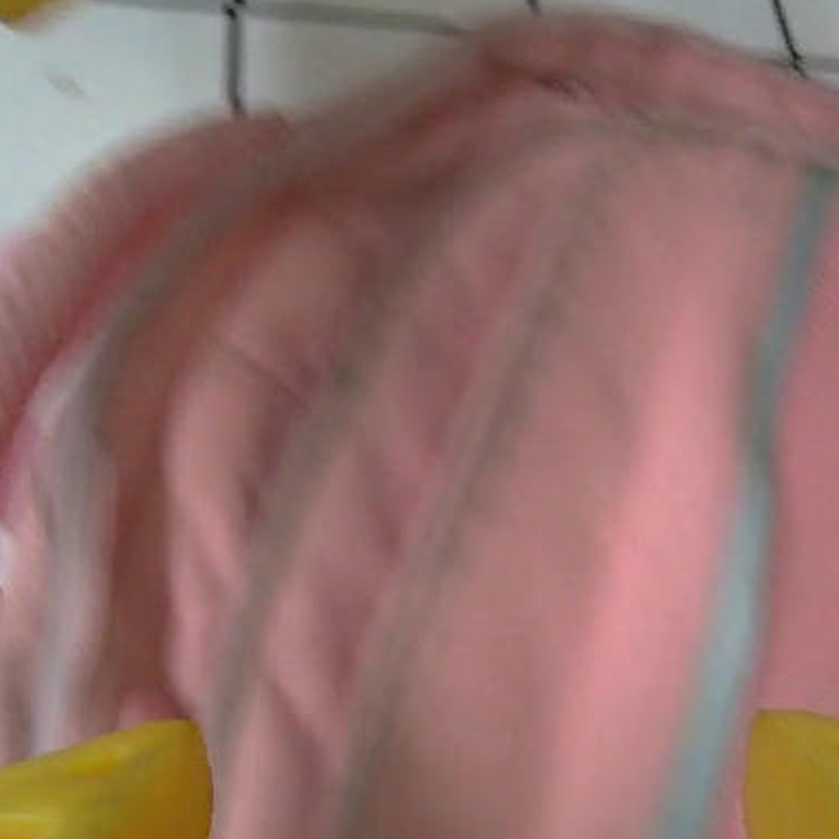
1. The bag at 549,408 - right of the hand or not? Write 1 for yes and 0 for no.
1
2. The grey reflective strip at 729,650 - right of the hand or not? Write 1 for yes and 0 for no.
1
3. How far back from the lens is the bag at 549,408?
~6.8 inches.
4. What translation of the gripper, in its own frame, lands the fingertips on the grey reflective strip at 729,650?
Right by 1.9 inches, down by 1.3 inches and forward by 2.2 inches.
